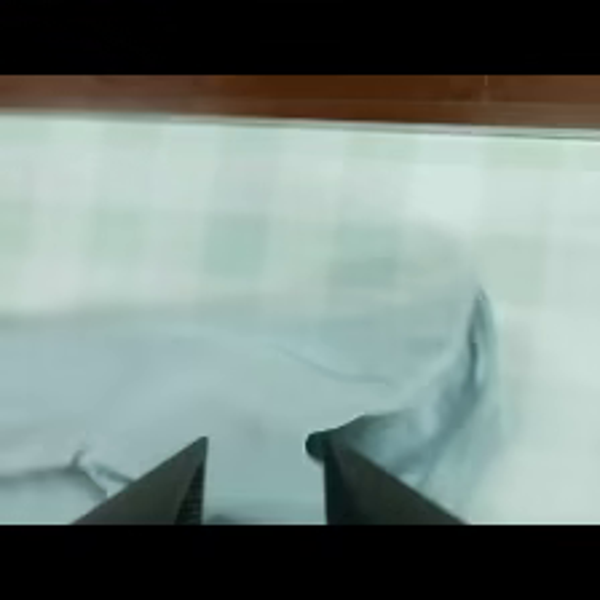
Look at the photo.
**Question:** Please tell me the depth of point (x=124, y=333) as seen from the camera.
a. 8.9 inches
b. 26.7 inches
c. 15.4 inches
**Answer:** c

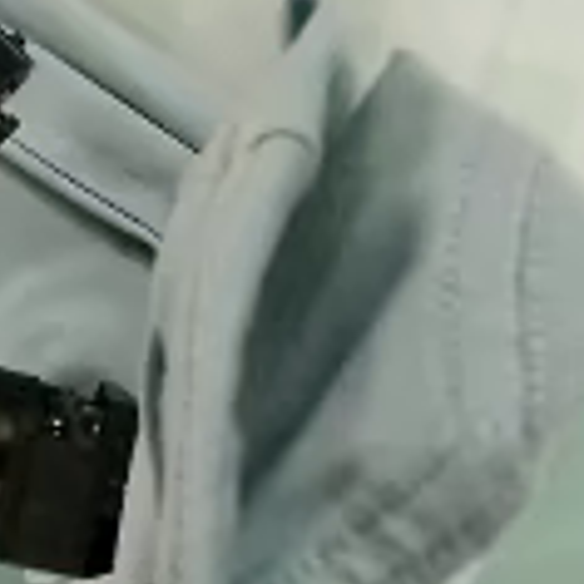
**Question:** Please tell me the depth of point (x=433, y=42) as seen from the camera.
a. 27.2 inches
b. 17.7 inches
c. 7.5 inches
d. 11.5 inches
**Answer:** b

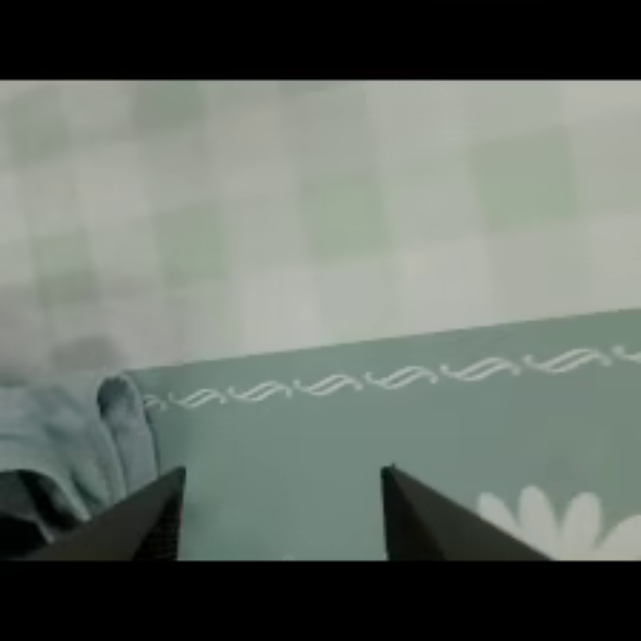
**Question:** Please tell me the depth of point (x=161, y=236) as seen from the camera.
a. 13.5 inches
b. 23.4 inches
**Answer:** a

